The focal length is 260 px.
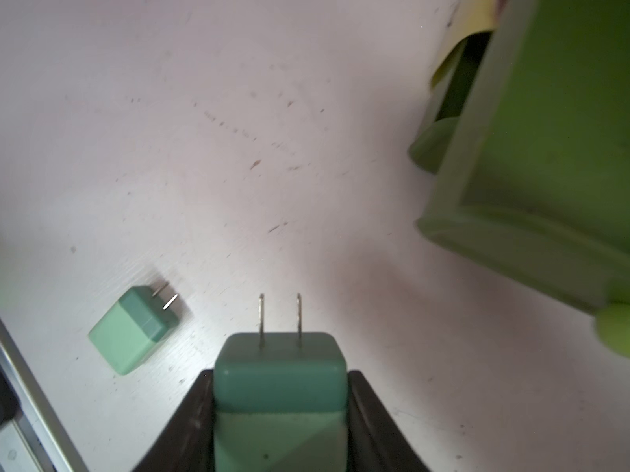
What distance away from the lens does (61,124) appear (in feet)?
0.67

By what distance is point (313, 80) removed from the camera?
0.24m

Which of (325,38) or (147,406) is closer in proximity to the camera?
(147,406)

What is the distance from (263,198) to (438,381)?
7.53 inches

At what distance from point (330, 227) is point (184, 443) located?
174 millimetres

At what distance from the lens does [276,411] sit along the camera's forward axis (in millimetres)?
73

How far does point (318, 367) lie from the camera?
0.07m

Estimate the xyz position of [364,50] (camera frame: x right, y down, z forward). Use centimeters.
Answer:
(4.4, -15.8, 24.8)

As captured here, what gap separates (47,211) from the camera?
19.3 centimetres

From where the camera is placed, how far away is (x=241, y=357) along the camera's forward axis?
7.7 centimetres

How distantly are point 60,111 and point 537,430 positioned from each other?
1.490ft

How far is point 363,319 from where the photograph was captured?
21.3 centimetres

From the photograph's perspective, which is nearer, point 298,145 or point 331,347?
point 331,347

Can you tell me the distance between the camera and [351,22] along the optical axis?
0.25m

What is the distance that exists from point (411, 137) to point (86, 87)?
28.7cm

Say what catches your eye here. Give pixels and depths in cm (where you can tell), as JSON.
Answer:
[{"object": "mint plug", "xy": [281, 383], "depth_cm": 7.4}, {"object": "open drawer", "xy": [576, 122]}]

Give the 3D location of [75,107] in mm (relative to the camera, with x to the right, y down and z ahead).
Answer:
(-208, -104, 208)

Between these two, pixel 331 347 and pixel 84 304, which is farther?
pixel 84 304
